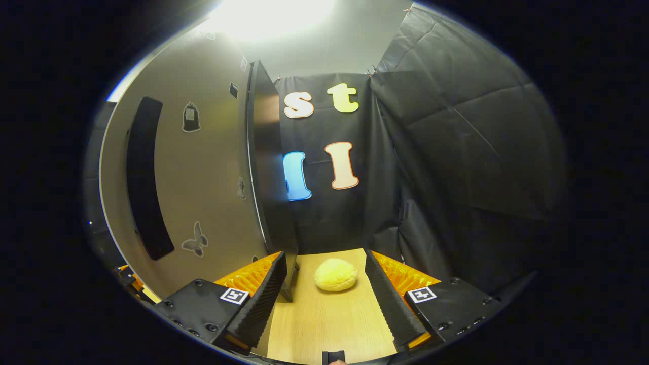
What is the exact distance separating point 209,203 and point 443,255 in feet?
2.90

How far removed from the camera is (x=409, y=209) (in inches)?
32.92

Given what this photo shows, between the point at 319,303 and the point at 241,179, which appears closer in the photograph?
the point at 241,179

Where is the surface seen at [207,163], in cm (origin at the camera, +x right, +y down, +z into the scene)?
(-17.4, -3.8, 18.8)

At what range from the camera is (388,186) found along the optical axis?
0.93 m

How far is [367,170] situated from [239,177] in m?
0.81

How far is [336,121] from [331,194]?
0.51 m

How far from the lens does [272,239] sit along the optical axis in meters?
0.38

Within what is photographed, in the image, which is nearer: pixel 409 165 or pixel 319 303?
pixel 319 303

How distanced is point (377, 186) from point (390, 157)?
21.7 centimetres

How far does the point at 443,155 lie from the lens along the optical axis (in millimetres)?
476

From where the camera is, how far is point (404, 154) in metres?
0.78

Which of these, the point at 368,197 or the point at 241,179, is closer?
the point at 241,179

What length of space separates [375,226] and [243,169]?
0.88 metres

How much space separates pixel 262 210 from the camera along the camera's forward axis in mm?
360

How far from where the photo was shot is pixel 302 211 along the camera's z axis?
0.89 metres

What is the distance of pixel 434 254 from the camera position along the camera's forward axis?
61.0 cm

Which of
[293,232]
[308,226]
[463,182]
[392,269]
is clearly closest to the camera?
[392,269]

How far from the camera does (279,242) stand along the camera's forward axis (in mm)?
433

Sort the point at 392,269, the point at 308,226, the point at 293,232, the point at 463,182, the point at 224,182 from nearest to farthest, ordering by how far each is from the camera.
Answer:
1. the point at 392,269
2. the point at 224,182
3. the point at 463,182
4. the point at 293,232
5. the point at 308,226

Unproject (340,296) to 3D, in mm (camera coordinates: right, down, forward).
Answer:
(57, 453, 452)

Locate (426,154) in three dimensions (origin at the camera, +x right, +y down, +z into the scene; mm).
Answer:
(438, -154, 583)

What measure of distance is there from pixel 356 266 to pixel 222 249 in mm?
631
